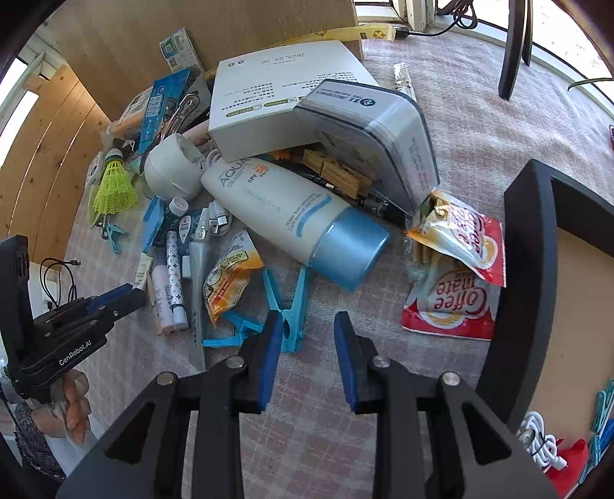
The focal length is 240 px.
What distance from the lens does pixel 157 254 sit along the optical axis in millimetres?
175

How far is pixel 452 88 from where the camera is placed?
147mm

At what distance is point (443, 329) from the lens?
115 millimetres

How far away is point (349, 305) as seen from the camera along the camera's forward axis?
136 millimetres

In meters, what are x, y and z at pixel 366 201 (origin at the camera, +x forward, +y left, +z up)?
(0.137, -0.035, 0.033)

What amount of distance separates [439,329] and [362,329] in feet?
0.153

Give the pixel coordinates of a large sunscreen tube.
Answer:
(292,215)

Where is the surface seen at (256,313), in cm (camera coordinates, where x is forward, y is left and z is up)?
(15.2, 3.4, -3.8)

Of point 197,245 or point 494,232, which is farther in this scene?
point 197,245

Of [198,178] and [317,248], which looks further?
[198,178]

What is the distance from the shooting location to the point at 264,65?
144 mm

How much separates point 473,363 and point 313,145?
0.598 ft

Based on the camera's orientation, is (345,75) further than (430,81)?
No

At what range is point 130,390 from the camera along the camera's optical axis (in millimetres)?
174

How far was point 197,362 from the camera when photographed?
0.495 feet

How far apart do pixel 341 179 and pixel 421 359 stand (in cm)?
11.6

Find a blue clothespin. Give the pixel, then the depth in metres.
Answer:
(294, 307), 0.134 metres

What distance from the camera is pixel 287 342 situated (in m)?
0.131

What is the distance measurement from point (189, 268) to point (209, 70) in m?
0.245
